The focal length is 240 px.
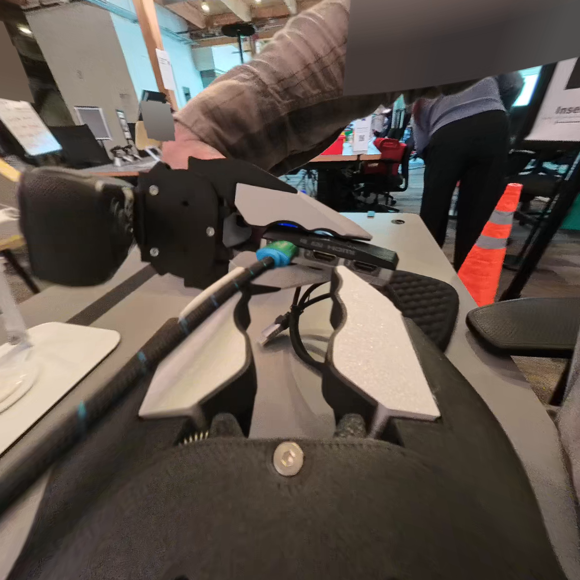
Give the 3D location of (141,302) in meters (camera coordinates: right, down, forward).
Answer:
(-0.254, 0.022, 0.415)

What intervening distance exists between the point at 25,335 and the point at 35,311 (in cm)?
12.5

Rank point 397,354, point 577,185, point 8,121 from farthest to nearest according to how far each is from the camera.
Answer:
point 8,121
point 577,185
point 397,354

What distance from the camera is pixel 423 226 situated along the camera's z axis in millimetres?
618

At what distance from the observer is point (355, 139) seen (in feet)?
5.680

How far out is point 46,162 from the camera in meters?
2.624

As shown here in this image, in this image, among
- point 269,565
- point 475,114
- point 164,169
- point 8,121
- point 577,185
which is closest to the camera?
point 269,565

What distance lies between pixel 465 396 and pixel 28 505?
0.319 m

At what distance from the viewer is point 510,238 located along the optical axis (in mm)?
2145

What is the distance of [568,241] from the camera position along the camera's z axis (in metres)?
2.068

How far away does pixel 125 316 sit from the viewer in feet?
1.270

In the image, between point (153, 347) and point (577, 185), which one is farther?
point (577, 185)

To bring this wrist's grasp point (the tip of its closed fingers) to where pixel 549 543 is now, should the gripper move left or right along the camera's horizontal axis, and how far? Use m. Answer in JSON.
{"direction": "right", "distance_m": 0.044}

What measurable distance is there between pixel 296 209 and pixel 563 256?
8.802ft

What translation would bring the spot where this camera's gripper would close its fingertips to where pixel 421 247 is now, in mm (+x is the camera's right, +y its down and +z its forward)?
(281, -80, 378)

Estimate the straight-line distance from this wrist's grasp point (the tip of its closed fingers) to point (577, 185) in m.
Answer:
0.646

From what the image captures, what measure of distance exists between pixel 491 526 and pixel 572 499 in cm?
24.8

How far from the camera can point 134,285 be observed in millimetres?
464

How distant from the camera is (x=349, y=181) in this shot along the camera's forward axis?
2654mm

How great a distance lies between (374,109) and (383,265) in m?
0.210

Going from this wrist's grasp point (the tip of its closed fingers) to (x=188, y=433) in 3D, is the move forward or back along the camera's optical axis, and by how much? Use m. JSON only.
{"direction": "back", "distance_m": 0.081}

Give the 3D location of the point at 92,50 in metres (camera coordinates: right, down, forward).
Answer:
(-4.009, -4.854, 4.934)

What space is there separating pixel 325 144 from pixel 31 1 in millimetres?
8393

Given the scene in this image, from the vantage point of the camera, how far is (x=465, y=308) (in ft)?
1.159

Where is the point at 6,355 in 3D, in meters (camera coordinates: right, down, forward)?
(-0.373, 0.086, 0.320)

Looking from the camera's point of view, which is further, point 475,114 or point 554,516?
point 475,114

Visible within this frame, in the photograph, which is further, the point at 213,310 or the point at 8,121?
the point at 8,121
